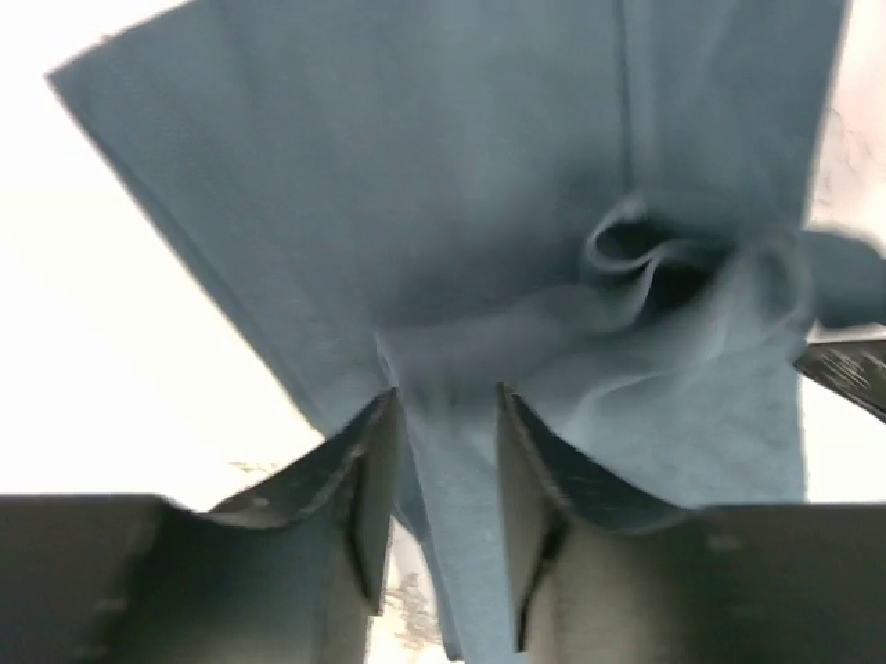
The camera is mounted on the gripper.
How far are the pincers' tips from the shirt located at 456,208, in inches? 3 inches from the fingertips.
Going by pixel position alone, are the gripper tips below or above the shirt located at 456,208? In the picture, the gripper tips are below the shirt located at 456,208.
